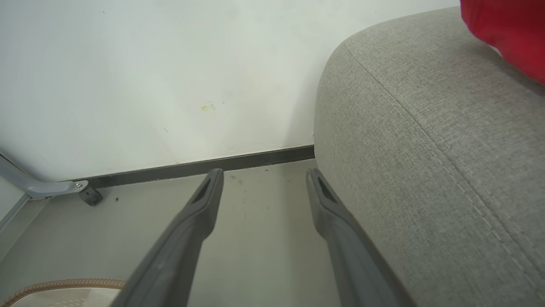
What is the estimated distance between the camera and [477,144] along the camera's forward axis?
0.12 metres

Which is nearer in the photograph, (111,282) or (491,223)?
(491,223)

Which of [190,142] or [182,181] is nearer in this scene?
[190,142]

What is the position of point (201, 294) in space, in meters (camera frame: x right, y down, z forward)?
(-0.139, 0.242, 0.396)

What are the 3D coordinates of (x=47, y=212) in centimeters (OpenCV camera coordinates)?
(-71.2, 14.2, 62.3)

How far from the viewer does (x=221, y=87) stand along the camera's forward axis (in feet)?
1.43

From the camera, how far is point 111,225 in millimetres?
546

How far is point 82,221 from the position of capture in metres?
0.58

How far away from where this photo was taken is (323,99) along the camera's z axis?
316mm

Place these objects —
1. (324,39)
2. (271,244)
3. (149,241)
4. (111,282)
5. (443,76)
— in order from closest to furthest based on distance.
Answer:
(443,76)
(111,282)
(324,39)
(271,244)
(149,241)

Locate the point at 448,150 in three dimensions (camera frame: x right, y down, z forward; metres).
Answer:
(0.106, -0.011, 0.125)

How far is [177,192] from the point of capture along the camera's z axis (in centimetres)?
58.6

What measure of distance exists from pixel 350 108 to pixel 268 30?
0.790 feet

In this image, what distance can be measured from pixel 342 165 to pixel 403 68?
4.37 inches

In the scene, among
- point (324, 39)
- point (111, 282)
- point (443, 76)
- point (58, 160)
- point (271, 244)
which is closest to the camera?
point (443, 76)

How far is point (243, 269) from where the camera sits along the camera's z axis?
41.3 cm

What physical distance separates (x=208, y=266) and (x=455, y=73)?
474 mm

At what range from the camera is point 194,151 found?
56.1 cm

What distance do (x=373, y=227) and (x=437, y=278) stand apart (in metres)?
0.07

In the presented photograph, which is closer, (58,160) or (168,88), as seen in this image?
(168,88)

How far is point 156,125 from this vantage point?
502 mm

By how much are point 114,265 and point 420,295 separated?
0.59 m

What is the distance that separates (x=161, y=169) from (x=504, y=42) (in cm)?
67.8
